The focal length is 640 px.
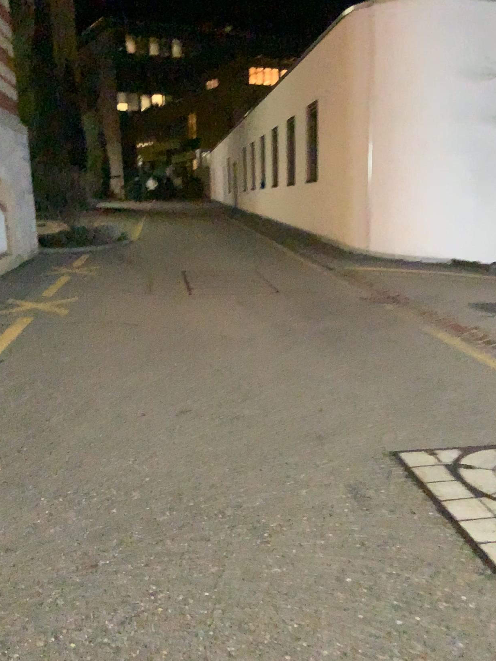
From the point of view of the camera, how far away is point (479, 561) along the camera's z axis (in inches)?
94.4

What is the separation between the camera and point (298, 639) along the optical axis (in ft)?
6.59

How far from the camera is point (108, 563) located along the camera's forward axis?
2.39 m

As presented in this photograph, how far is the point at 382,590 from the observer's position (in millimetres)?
2234

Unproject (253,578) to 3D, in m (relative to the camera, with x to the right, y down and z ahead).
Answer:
(0.02, 0.90, 2.30)

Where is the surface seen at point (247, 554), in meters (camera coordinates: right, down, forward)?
(0.00, 0.86, 2.45)

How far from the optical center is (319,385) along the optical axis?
4.39 meters

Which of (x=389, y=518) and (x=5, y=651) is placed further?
(x=389, y=518)

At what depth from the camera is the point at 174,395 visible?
4.22 m

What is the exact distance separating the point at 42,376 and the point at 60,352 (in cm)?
46

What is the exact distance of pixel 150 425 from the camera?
3734mm

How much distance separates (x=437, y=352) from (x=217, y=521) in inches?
111

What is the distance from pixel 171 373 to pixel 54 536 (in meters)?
2.09

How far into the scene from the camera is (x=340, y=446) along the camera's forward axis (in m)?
3.47

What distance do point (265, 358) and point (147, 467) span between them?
72.3 inches

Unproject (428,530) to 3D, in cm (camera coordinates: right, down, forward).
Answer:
(74, 82, 260)

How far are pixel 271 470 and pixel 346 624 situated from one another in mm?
1151

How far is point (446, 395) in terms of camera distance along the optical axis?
4218mm

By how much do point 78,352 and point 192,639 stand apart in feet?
10.7
